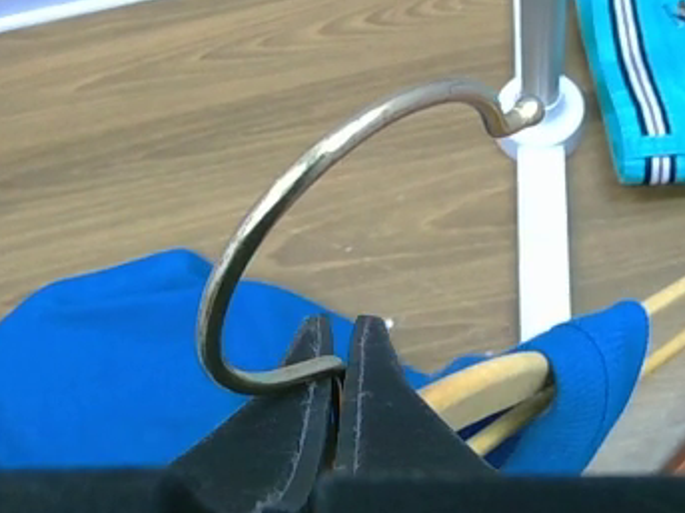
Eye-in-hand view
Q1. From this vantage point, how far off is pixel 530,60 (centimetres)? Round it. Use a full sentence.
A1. Pixel 530,60 lies at roughly 44 cm from the camera.

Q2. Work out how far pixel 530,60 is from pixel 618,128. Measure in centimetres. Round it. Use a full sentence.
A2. The real-world distance between pixel 530,60 and pixel 618,128 is approximately 8 cm.

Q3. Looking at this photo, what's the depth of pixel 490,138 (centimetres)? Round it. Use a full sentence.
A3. Pixel 490,138 is at a depth of 53 cm.

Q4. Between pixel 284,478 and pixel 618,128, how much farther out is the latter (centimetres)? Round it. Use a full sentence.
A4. The camera's distance to pixel 618,128 is greater than its distance to pixel 284,478 by 40 cm.

